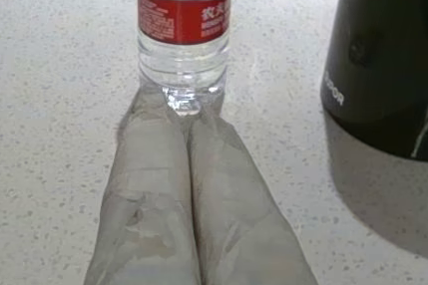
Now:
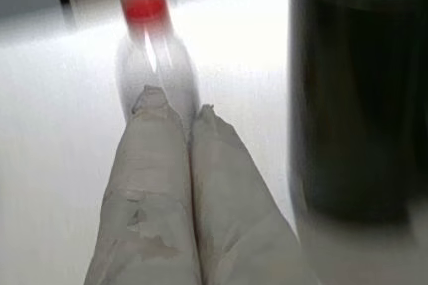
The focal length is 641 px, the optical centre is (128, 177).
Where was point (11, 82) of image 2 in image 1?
out of view
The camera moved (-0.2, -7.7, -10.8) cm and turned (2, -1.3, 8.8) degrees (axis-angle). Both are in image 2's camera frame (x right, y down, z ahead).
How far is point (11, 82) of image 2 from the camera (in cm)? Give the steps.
Same point in image 1: out of view, so can't triangulate
Depth ≈ 75.9 cm
